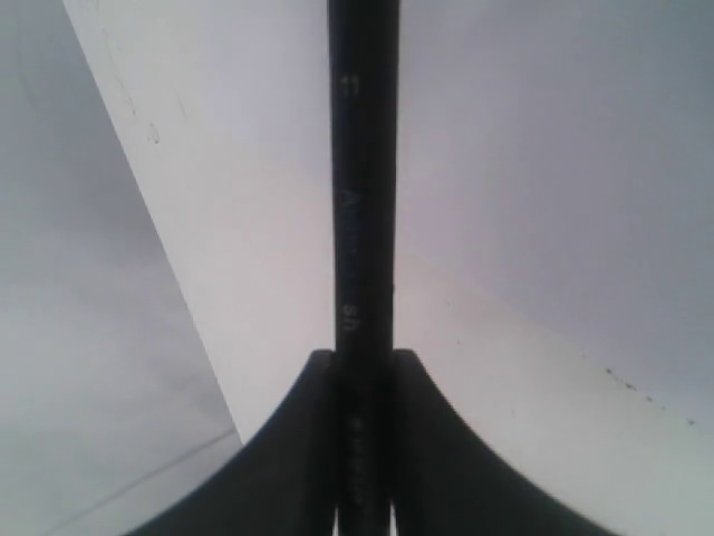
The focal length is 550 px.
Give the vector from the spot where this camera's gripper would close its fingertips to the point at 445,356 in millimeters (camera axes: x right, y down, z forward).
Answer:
(25, 2, 43)

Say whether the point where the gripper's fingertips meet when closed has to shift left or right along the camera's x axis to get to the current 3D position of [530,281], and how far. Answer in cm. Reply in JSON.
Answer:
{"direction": "right", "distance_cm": 4.1}

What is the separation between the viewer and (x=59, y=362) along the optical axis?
1.004 feet

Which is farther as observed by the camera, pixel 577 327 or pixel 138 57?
pixel 138 57

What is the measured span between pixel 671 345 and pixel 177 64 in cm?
20.8

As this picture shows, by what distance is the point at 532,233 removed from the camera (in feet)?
0.431

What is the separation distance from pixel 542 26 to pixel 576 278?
0.183ft

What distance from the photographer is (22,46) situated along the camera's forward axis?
0.320 meters

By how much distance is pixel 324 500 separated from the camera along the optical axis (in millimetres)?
86

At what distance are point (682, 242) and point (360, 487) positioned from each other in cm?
7.8

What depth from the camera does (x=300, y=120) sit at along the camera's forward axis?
0.183 meters

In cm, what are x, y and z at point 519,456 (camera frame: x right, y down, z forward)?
(4.5, 5.9, 15.3)

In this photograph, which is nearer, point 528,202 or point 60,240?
point 528,202

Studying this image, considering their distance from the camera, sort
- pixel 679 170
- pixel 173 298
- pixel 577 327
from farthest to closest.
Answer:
pixel 173 298
pixel 577 327
pixel 679 170

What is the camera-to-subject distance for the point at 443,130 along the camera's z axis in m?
0.143

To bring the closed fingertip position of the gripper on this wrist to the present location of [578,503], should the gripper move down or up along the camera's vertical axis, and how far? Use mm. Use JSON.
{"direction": "down", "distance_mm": 35}

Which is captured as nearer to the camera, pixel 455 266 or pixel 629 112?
pixel 629 112

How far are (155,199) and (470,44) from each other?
0.685ft

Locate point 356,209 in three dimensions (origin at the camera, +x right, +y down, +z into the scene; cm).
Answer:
(0.0, -0.6, 9.3)

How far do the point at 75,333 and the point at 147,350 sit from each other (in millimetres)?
40

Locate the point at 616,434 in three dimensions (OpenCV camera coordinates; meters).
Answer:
(0.061, 0.045, 0.129)

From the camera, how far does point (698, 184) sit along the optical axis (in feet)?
0.340

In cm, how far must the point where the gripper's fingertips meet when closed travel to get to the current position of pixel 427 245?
5.2

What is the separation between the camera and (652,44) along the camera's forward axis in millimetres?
103

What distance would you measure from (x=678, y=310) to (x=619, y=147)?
3.5 centimetres

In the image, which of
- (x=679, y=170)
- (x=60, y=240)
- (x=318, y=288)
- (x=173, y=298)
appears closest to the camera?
(x=679, y=170)

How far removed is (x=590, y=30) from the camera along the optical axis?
0.111 metres
